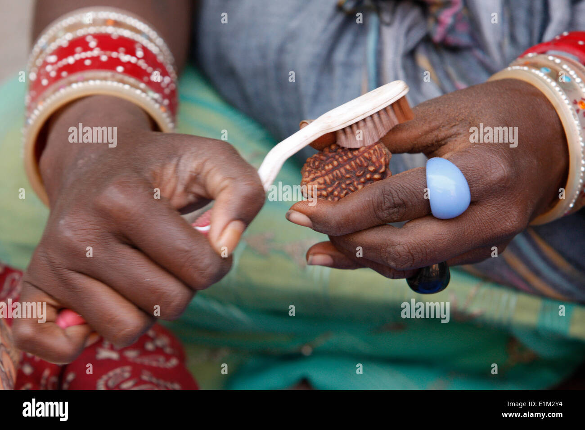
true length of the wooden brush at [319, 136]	17.5 cm
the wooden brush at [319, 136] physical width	1.2 cm
